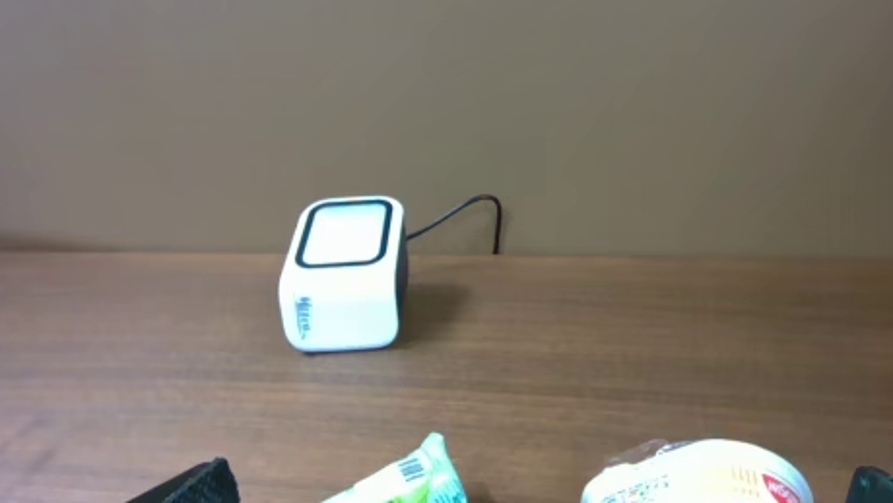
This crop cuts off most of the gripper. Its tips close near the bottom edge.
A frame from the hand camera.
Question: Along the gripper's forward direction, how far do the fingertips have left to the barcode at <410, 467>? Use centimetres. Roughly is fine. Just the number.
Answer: 17

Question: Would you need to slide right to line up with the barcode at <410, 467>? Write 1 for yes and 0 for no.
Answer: 0

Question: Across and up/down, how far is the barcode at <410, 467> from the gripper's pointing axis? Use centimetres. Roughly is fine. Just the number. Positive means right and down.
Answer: (-6, 15)

